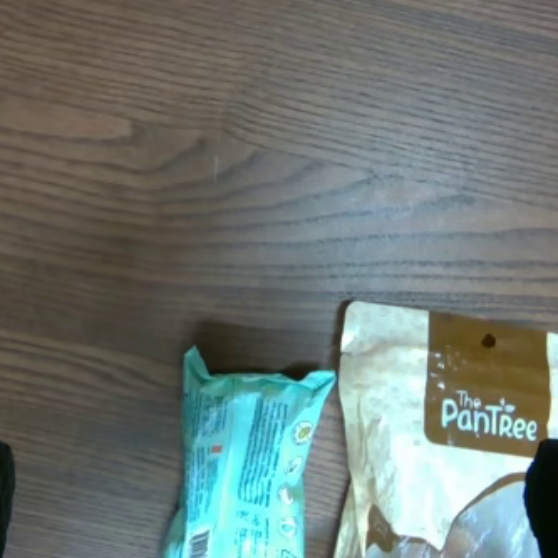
From where this photo was taken, how far away is the PanTree pouch near [466, 387] (millimetres)? No need to be exact. Don't use digits.

Two hundred seventy-five millimetres

How far are the pincers' tips from the green packet (millimetres)? No need to be exact. Don't use digits.

One hundred seventy-six millimetres

Where's the PanTree pouch near [466, 387] relative to the claw, left or right?

Right

